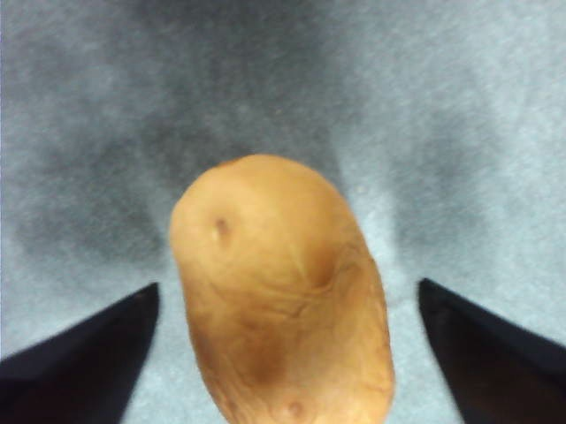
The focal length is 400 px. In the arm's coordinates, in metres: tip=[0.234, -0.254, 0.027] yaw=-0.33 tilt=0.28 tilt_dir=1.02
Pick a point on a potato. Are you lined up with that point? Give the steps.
Potato: at (284, 291)
Spot straight below the gripper: (289, 293)
Gap right in the picture ≈ -0.004 m
Gap up in the picture ≈ 0.010 m
Picture right, in the arm's axes = (cos(yaw), sin(yaw)) = (cos(-0.33), sin(-0.33)) = (0.946, -0.324)
Picture up, in the arm's axes = (-sin(yaw), cos(yaw)) = (0.324, 0.946)
Move = gap right × picture right + gap up × picture up = -0.004 × (0.946, -0.324) + 0.010 × (0.324, 0.946) = (-0.001, 0.011) m
New position = tip + move = (0.234, -0.254) + (-0.001, 0.011) = (0.233, -0.243) m
Distance to move = √((-0.001)² + 0.011²) = 0.011 m
Lined up (within 0.02 m)? 0.011 < 0.02, so yes
